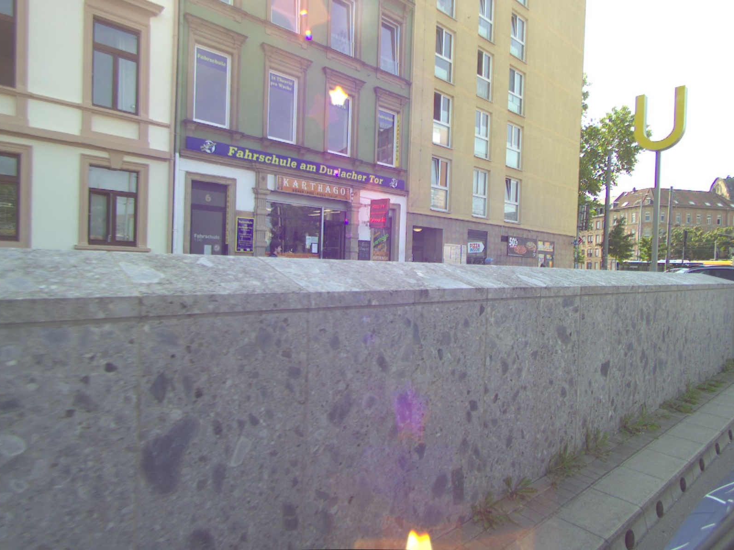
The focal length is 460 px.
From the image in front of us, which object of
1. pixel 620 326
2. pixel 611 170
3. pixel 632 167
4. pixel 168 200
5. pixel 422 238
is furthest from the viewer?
pixel 632 167

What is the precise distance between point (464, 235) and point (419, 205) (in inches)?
134

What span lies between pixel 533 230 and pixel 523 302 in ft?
78.3

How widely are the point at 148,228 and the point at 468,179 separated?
14038 millimetres

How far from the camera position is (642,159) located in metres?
37.0

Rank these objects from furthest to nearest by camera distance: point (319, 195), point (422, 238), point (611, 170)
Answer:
1. point (611, 170)
2. point (422, 238)
3. point (319, 195)

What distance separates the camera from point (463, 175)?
807 inches

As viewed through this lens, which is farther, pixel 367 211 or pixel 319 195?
pixel 367 211

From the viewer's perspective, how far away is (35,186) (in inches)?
399

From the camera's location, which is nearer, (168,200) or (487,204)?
(168,200)

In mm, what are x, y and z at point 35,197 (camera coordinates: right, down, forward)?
(-7545, -1698, 10144)

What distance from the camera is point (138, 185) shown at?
11656 millimetres

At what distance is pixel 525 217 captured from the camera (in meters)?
24.2

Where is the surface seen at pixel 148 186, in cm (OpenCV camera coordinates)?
(-572, -223, 1177)

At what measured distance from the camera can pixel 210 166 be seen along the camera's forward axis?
12906 millimetres

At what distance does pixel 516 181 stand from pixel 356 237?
12.2 meters

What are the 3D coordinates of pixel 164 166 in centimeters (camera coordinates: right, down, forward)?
(-540, -281, 1201)

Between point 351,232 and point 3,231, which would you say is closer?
point 3,231

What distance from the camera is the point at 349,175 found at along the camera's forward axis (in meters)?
16.1

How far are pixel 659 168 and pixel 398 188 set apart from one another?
34.5ft

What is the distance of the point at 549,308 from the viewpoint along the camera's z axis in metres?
3.00

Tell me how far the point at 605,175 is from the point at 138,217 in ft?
148

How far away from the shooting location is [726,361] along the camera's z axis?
6.44 meters
